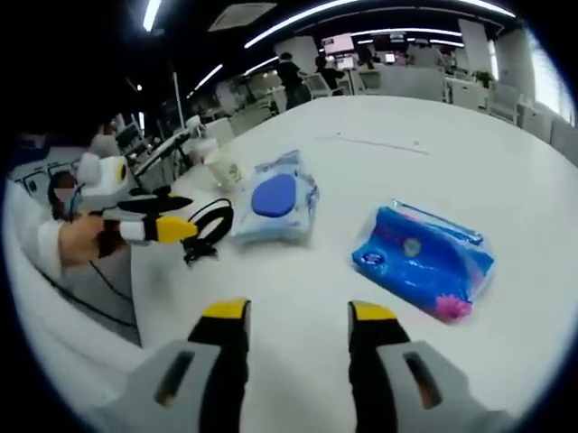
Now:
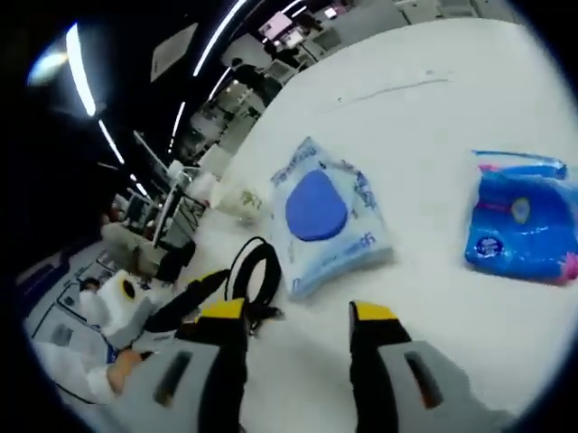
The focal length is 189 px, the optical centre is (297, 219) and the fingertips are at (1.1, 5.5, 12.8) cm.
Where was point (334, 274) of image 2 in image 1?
[264, 240]
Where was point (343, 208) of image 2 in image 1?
[292, 203]
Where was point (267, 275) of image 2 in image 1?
[218, 227]
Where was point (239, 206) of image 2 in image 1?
[225, 172]
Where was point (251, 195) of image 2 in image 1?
[237, 170]
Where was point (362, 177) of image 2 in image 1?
[316, 190]
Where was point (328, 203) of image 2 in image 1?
[284, 196]
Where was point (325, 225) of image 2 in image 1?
[275, 208]
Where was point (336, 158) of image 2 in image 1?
[307, 172]
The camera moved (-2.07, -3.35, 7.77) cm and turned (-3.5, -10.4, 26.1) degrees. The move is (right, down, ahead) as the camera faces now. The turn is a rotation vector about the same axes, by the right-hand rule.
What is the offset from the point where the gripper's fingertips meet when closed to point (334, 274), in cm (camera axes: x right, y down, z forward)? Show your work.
Match in image 1: (264, 240)
Lens distortion: small
Without the rotation = (264, 240) rotated by (3.5, 10.4, -26.1) degrees = (307, 233)
Parallax in y = 233 - 274 = -41 px
Pixels from centre = 233 - 219 = 14 px
Depth = (focal length * move down - pixels from centre * move ahead) / parallax = (189 * (-3.35) - 14 * 7.77) / (-41) = (-633.15 - 108.78) / (-41) = -741.93 / (-41) = 18.1 cm
Right of the camera ~ 3.7 cm
Down from the camera ~ 5.6 cm
From the fingertips = (right, down, depth) - fingertips = (3.7, 5.6, 18.1) - (1.1, 5.5, 12.8) = (2.6, 0.1, 5.3) cm
Would the fingertips close on that exact spot? no
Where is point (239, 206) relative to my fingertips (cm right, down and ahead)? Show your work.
Match in image 1: (225, 172)
Lens distortion: small
Without the rotation = (225, 172) rotated by (3.5, 10.4, -26.1) degrees = (246, 191)
Parallax in y = 191 - 206 = -15 px
Pixels from centre = 191 - 219 = -28 px
Depth = (focal length * move down - pixels from centre * move ahead) / parallax = (189 * (-3.35) - (-28) * 7.77) / (-15) = (-633.15 - (-217.56)) / (-15) = -415.59 / (-15) = 27.7 cm
Right of the camera ~ -8.7 cm
Down from the camera ~ -2.0 cm
From the fingertips = (right, down, depth) - fingertips = (-8.7, -2.0, 27.7) - (1.1, 5.5, 12.8) = (-9.8, -7.5, 14.9) cm
Would the fingertips close on that exact spot? no
